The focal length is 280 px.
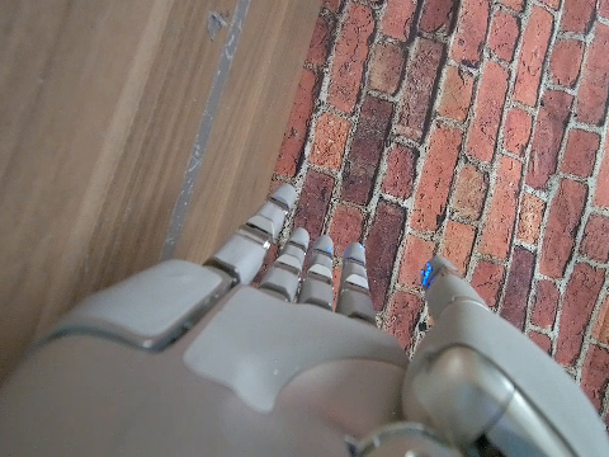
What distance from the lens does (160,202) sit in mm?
201

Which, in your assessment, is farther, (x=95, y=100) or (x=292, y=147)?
(x=292, y=147)

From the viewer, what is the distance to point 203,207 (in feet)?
0.875

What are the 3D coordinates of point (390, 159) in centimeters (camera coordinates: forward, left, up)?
(49.6, -15.6, 11.5)

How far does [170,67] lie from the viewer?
0.176 meters

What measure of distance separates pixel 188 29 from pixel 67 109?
9.1cm

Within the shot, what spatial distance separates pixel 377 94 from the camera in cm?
50.4

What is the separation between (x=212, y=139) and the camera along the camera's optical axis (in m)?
0.248

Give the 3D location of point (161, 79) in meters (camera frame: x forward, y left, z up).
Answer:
(0.172, 0.077, 0.076)

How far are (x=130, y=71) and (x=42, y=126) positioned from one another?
1.90 inches

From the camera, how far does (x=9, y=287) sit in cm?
12.2

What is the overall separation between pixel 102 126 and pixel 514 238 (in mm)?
592

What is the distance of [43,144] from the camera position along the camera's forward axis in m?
0.120

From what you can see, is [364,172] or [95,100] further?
[364,172]

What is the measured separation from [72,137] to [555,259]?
2.235ft

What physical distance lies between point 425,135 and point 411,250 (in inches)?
7.72

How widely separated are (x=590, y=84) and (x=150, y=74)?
0.734m

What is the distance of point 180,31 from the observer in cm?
17.7

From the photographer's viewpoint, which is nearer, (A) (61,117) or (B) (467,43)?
(A) (61,117)

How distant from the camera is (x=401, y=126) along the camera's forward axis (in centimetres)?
49.7

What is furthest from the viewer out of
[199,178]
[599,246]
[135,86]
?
[599,246]

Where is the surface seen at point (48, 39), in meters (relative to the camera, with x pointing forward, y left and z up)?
(0.113, 0.087, 0.060)

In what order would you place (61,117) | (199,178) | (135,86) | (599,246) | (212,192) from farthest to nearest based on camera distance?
(599,246), (212,192), (199,178), (135,86), (61,117)
